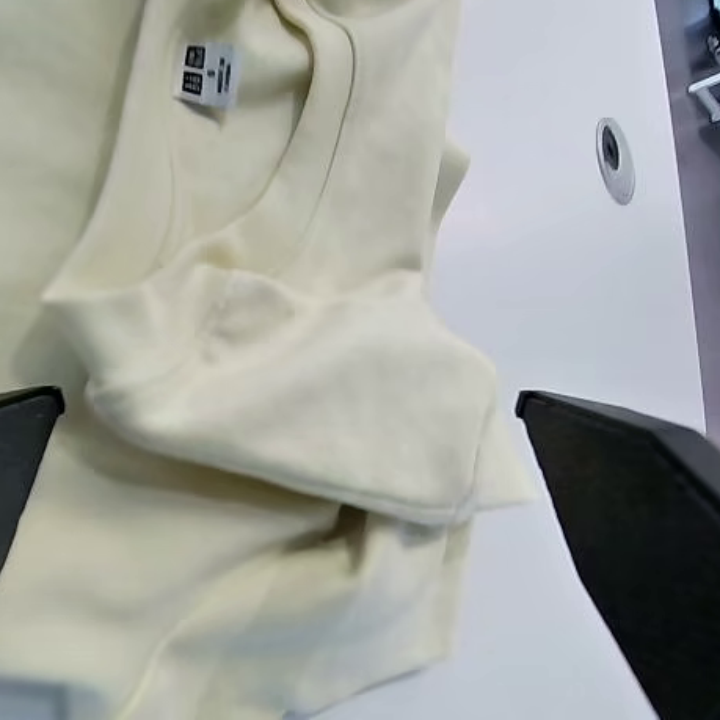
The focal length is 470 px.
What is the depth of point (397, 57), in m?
0.158
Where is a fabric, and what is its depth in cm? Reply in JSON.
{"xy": [280, 449], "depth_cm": 10.3}
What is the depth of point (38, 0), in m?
0.101
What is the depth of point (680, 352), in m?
0.363
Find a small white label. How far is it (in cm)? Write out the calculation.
Pixel: (209, 65)
Opposite edges: (204, 104), (212, 43)
Size in the image = sqrt((212 - 204)^2 + (104 - 43)^2) = 62 px
Real size: about 1.7 cm
Distance = focal length * real size / size in the image = 470 * 1.7 / 62 = 12.9 cm
